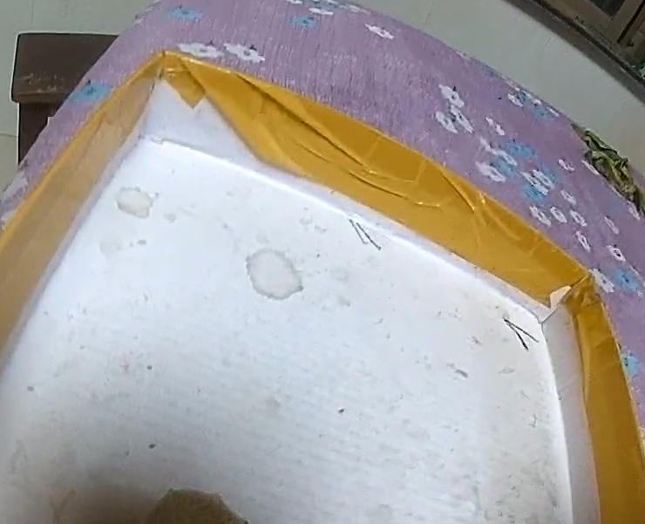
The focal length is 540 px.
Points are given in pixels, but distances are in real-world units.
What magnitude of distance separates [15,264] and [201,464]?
72mm

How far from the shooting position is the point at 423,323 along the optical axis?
0.712 ft

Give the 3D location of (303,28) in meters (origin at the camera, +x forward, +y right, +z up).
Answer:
(0.411, -0.004, 0.192)

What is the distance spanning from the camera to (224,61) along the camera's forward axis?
31.3cm

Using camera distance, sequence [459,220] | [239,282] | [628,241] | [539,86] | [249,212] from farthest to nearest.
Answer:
[539,86] → [628,241] → [459,220] → [249,212] → [239,282]

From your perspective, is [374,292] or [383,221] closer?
[374,292]

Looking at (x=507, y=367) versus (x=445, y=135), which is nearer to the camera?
(x=507, y=367)

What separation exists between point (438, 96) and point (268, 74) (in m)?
0.159

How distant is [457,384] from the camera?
8.05 inches

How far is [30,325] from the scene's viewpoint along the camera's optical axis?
134 mm

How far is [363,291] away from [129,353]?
0.325 feet

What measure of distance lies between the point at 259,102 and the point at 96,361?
0.126 metres

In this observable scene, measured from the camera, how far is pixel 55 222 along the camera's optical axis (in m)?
0.137

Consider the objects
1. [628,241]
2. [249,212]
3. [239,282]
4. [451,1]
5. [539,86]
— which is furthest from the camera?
[539,86]

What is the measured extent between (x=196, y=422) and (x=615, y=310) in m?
0.314

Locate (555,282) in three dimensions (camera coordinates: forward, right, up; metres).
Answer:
(0.257, 0.120, -0.003)

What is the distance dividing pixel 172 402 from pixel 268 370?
1.37 inches

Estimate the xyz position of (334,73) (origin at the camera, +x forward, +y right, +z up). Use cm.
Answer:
(36.6, 1.4, 13.4)

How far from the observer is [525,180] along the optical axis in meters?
0.403

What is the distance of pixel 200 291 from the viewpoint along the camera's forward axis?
173mm

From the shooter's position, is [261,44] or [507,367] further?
[261,44]

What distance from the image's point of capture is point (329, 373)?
175 millimetres

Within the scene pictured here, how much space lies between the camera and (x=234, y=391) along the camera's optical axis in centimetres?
15.2
